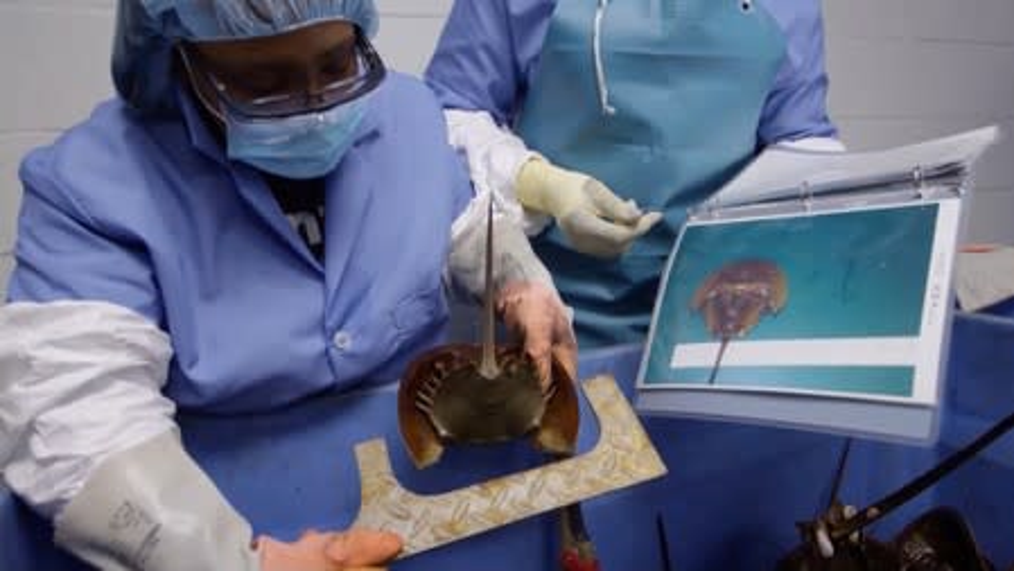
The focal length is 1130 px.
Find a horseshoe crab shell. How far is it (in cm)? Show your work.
Pixel: (484, 402)
Endpoints: (398, 400), (577, 405)
Apparent size = sqrt((577 - 398)**2 + (405 - 400)**2) = 179 px
Real size ~ 18.1 cm
Distance from the camera = focal length * real size / apparent size = 1130 * 18.1 / 179 = 114.3 cm
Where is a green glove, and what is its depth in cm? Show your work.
Pixel: (583, 208)
Endpoints: (518, 172), (640, 235)
Apparent size = sqrt((640 - 518)**2 + (235 - 172)**2) = 137 px
Real size ~ 16.3 cm
Distance from the camera = focal length * real size / apparent size = 1130 * 16.3 / 137 = 134.4 cm
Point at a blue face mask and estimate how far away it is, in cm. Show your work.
Pixel: (296, 141)
Endpoints: (229, 150), (355, 132)
Apparent size = sqrt((355 - 229)**2 + (150 - 132)**2) = 127 px
Real size ~ 13.0 cm
Distance from the camera = focal length * real size / apparent size = 1130 * 13.0 / 127 = 115.7 cm
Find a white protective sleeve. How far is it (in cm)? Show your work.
Pixel: (493, 163)
Endpoints: (457, 109), (534, 233)
Apparent size = sqrt((534 - 457)**2 + (233 - 109)**2) = 146 px
Real size ~ 18.0 cm
Distance from the camera = focal length * real size / apparent size = 1130 * 18.0 / 146 = 139.3 cm
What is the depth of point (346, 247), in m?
1.214
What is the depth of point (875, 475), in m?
1.401
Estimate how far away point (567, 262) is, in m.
1.532
